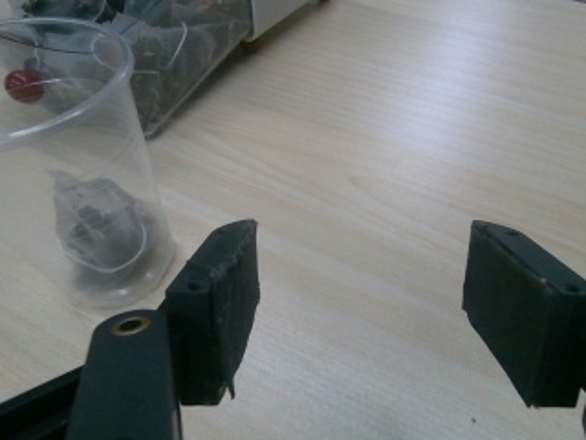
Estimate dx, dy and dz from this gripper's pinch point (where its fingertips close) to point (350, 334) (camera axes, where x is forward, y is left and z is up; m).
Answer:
(0.051, -0.006, -0.041)

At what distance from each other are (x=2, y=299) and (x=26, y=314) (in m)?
0.015

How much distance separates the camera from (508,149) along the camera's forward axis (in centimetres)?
23.3

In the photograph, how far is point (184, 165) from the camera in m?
0.231

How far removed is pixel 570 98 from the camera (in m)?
0.266

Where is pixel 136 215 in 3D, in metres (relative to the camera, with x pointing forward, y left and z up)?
(0.154, 0.058, 0.002)

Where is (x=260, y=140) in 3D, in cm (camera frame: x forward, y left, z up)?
(24.3, 1.9, 4.8)

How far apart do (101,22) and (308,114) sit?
0.133m

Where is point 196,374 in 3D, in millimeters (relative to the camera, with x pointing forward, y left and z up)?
(74, 17, -28)

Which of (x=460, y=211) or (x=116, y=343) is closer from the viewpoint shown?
(x=116, y=343)

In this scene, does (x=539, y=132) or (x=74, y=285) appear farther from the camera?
(x=539, y=132)

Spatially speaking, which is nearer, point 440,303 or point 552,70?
point 440,303

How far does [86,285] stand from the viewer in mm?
165

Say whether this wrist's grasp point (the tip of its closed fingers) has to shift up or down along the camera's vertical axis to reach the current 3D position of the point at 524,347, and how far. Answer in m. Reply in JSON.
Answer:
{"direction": "down", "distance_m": 0.018}

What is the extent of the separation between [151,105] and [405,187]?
15.1cm

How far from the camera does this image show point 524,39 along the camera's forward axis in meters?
0.325

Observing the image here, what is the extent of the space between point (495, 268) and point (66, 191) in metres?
0.122

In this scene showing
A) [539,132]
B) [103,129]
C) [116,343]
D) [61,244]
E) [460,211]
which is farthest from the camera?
[539,132]

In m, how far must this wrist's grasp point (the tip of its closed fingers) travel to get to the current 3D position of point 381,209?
0.099

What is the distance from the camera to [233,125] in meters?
0.253

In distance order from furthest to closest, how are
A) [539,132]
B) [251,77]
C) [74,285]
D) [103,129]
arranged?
[251,77], [539,132], [74,285], [103,129]

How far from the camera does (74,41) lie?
0.719 feet

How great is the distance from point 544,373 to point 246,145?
0.201 metres

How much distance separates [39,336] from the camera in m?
0.168

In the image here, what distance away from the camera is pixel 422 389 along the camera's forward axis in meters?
0.147

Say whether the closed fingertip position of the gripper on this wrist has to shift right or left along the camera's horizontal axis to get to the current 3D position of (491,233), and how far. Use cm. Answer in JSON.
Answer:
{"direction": "right", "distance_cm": 2.7}

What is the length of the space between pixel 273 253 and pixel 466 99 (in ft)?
0.593
